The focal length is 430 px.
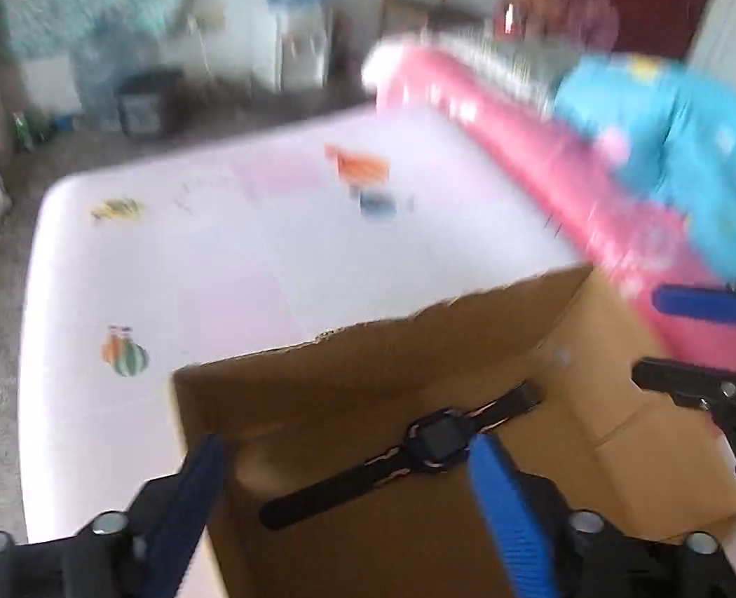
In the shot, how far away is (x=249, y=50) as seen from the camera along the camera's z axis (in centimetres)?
160.7

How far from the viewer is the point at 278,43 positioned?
58.15 inches

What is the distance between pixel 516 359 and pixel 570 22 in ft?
4.641

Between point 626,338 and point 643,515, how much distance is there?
154mm

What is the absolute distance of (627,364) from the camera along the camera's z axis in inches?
10.92

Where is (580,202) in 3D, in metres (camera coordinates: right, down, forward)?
(0.267, -0.125, 0.489)

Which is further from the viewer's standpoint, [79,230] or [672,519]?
[79,230]

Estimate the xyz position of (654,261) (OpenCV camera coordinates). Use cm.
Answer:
(34.6, -5.1, 43.8)

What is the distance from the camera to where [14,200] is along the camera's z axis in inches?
41.67

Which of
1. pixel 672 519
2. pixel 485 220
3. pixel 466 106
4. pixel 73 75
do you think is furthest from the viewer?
pixel 73 75

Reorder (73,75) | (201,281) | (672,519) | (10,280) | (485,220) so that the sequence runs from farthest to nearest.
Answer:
1. (73,75)
2. (10,280)
3. (485,220)
4. (201,281)
5. (672,519)

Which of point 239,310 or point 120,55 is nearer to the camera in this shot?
point 239,310

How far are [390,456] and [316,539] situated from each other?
0.254 ft

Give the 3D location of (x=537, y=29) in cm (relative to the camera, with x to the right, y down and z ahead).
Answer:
(55.9, -89.1, 113.6)

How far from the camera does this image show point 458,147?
1.768 ft

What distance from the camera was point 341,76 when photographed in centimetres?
181.7

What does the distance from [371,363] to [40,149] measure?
1727 mm

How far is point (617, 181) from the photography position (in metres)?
0.547

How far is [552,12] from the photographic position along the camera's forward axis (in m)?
1.141

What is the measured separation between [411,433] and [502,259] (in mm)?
224

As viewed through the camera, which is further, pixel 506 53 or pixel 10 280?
pixel 10 280

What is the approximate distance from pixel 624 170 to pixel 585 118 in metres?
0.090

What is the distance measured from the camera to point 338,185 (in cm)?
48.4
